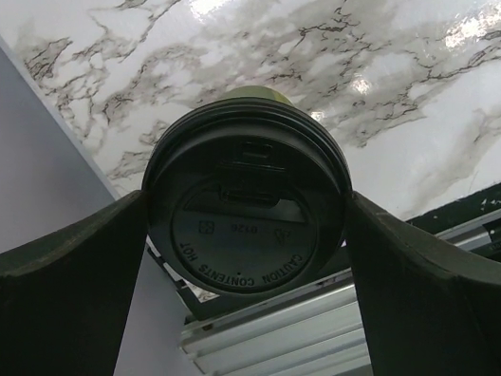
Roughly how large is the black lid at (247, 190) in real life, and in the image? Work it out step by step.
True size ~ 8.2 cm
Edge pixels: (247, 98), (247, 293)
Size in pixels = 293 - 98 = 195 px
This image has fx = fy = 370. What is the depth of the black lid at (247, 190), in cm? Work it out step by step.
Distance = focal length * true size / size in pixels = 370 * 8.2 / 195 = 15.6 cm
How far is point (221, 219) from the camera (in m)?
0.148
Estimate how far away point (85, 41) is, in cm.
24.5
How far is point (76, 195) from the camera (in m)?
0.291
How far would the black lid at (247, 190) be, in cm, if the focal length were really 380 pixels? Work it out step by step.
Distance = focal length * true size / size in pixels = 380 * 8.2 / 195 = 16.0 cm
